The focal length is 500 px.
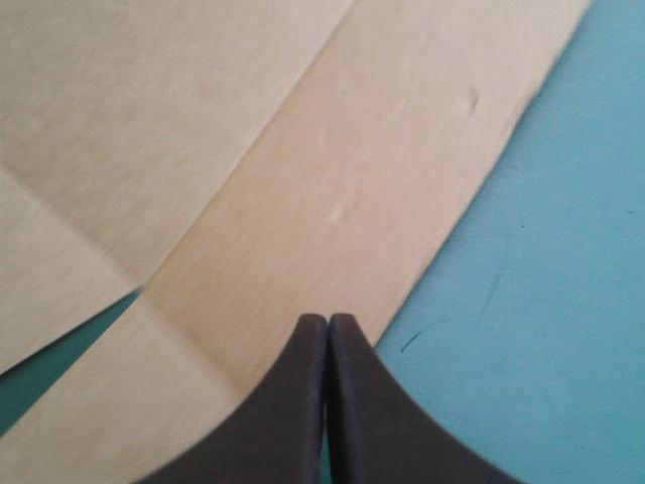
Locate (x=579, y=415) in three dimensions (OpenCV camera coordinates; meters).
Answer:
(0.096, 0.073, 0.187)

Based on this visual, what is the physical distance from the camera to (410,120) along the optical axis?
0.224m

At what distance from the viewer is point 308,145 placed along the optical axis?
0.225 metres

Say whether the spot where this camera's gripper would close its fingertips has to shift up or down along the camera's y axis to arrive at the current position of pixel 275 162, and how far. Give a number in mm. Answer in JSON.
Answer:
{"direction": "up", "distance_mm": 57}

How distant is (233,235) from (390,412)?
5.95 inches

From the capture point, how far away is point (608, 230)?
0.663ft

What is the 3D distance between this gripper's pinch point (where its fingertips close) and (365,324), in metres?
0.085

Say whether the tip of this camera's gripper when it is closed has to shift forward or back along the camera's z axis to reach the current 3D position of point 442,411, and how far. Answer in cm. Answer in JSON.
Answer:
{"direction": "forward", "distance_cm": 6.8}

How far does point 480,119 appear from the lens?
222mm

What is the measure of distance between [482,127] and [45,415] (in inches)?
8.63

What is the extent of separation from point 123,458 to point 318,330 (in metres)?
0.137

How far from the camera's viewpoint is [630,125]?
0.679 ft

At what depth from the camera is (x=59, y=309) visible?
0.701 feet

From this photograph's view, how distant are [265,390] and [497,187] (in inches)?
6.20

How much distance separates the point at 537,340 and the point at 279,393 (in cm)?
14.6

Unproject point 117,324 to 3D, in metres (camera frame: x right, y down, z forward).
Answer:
(-0.087, 0.045, 0.214)

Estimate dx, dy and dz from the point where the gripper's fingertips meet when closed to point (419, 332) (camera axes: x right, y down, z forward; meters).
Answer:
(0.038, 0.013, 0.075)

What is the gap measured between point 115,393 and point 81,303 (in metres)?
0.041

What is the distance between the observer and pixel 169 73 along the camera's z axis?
9.41 inches

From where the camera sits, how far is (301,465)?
0.204ft

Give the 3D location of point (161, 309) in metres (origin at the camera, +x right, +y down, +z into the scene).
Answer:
(-0.069, 0.039, 0.216)

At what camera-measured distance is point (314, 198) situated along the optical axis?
219 millimetres
